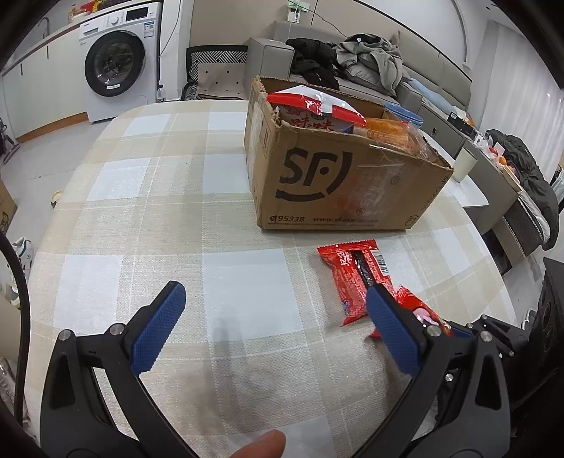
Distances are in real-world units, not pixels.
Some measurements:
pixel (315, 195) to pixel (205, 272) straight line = 11.2 centimetres
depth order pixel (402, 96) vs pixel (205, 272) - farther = pixel (402, 96)
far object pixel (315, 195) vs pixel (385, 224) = pixel (385, 224)
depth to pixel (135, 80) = 97.3 centimetres
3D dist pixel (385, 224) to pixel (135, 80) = 158.2 centimetres
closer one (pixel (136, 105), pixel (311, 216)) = pixel (311, 216)
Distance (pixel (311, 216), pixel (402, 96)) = 185.2 centimetres
